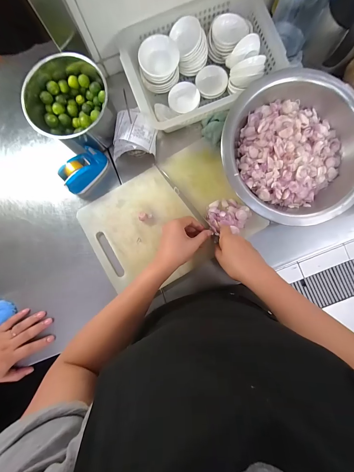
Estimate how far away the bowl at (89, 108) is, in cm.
49.4
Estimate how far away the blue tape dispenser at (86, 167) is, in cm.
52.1
